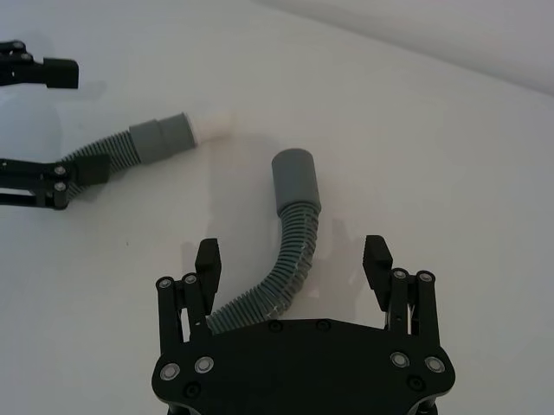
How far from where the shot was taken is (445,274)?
0.212 meters

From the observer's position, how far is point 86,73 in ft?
0.885

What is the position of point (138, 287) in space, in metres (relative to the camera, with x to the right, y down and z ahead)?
(-0.085, 0.049, 0.205)

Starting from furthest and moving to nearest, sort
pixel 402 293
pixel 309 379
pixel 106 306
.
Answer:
pixel 106 306
pixel 402 293
pixel 309 379

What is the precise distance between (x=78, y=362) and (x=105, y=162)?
0.116 metres

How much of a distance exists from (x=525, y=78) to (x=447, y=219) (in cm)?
16.9

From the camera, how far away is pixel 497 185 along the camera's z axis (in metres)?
0.238

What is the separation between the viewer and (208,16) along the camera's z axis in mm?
299

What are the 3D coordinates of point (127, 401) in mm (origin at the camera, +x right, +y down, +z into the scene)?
(-82, 105, 182)

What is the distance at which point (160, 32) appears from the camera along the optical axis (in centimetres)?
29.0

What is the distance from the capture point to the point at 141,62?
0.276 m

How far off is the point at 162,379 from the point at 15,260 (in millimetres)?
172

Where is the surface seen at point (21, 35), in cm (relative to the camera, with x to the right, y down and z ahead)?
(-21.6, -14.4, 28.3)

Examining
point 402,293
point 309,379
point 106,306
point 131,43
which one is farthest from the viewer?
point 131,43

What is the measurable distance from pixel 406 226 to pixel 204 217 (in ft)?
0.435

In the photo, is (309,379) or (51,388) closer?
(309,379)

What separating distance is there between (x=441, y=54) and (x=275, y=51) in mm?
145

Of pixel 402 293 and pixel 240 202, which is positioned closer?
pixel 402 293

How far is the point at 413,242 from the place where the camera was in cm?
22.0

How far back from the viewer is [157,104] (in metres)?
0.259

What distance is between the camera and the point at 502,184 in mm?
238

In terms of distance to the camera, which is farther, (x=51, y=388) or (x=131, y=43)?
(x=131, y=43)

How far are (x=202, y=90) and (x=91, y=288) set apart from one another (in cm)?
16.3
